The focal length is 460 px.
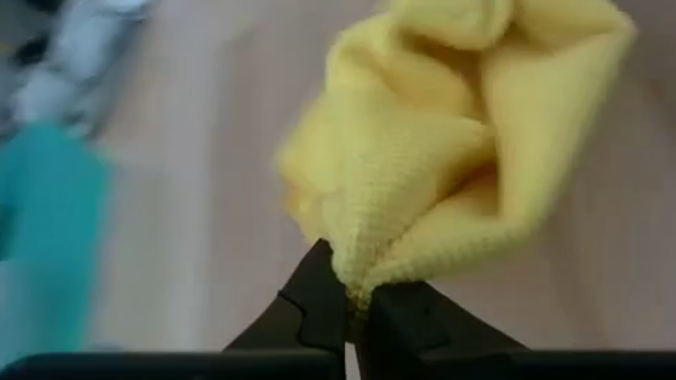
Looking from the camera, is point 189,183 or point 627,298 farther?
point 189,183

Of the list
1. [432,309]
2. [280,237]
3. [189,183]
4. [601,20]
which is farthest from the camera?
[189,183]

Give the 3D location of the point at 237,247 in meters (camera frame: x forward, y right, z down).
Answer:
(0.271, -0.060, 0.034)

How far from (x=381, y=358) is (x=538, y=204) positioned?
0.044m

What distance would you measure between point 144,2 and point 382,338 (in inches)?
19.72

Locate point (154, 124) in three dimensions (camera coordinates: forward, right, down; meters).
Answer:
(0.380, -0.157, -0.056)

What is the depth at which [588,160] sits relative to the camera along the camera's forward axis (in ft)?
0.593

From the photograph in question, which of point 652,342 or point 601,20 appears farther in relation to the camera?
point 652,342

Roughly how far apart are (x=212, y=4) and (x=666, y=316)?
38.5cm

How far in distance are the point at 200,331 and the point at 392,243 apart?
207 millimetres

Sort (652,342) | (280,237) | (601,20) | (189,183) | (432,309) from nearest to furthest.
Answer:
1. (432,309)
2. (601,20)
3. (652,342)
4. (280,237)
5. (189,183)

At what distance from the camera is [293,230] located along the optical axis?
0.251 m

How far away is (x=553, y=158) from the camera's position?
0.316 feet

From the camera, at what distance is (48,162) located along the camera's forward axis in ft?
1.128

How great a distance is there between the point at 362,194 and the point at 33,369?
6.9 cm

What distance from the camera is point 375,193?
0.095m

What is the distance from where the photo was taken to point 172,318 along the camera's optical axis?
281mm

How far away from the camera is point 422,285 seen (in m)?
0.080

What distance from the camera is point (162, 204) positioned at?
1.087 ft

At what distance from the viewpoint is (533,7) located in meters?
0.111

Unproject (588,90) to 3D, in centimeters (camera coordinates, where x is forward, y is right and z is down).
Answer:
(10.2, 5.4, -2.2)

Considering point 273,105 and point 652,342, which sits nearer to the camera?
point 652,342

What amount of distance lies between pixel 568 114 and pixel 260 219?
0.643 ft
